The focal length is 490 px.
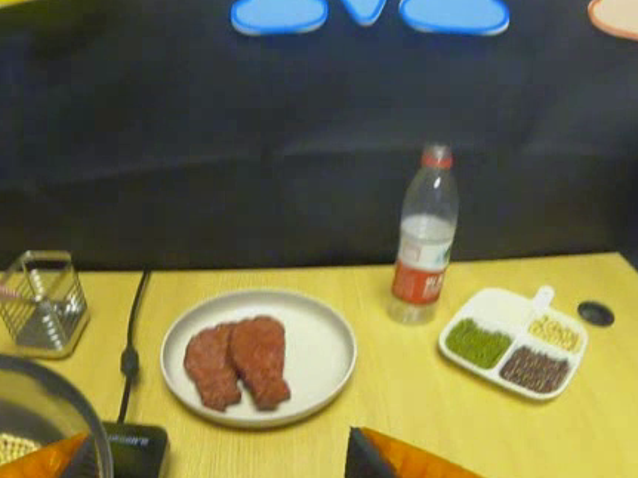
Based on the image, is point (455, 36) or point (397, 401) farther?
point (455, 36)

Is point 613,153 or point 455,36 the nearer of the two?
point 455,36

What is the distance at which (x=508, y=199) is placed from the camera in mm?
660

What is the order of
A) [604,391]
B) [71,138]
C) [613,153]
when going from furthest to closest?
[613,153] > [71,138] > [604,391]

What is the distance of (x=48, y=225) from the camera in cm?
59.9

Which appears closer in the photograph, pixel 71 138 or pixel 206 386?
pixel 206 386

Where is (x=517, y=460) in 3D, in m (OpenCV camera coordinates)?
(0.201, 0.230, 0.379)

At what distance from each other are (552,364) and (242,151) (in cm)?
48.0

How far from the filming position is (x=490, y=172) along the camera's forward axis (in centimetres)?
63.8

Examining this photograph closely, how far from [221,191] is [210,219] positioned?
0.050 m

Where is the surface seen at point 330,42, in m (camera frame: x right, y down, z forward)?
(0.025, -0.271, 0.539)

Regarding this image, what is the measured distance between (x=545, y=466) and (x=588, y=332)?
9.51 inches

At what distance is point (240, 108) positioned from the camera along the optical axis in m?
0.569

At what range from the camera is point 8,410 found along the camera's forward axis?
0.867 feet

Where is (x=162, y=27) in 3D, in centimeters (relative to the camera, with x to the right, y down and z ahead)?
(-17.6, -29.4, 50.0)

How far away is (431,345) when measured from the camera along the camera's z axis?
0.541 metres

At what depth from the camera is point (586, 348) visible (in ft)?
1.681

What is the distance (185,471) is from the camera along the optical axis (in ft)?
1.225

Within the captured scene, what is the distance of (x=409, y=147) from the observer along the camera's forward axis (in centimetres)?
61.5

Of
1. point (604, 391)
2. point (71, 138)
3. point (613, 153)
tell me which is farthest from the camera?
point (613, 153)

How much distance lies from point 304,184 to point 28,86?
0.391 m

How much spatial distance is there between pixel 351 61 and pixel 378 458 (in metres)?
0.536

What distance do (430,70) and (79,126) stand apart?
0.457m
